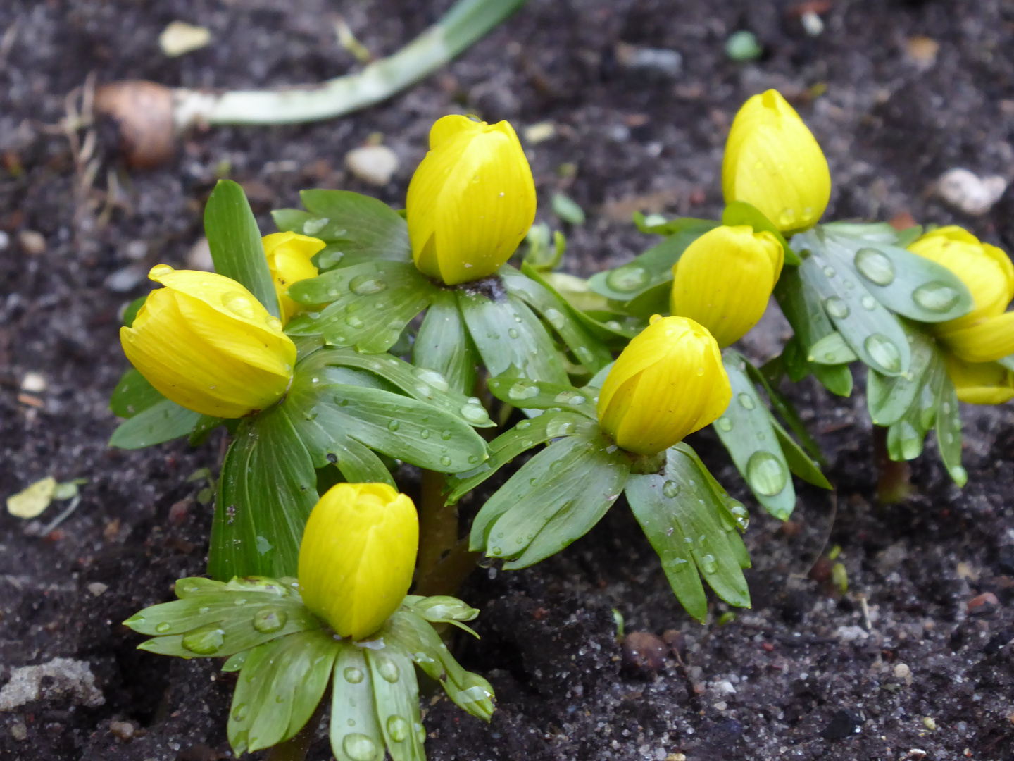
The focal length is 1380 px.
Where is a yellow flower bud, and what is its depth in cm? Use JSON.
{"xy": [209, 345], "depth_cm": 16.0}
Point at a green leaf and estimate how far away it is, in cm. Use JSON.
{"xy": [376, 421], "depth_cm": 16.5}
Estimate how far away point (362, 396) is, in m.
0.166
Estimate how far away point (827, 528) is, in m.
0.216
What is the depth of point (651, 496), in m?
0.167
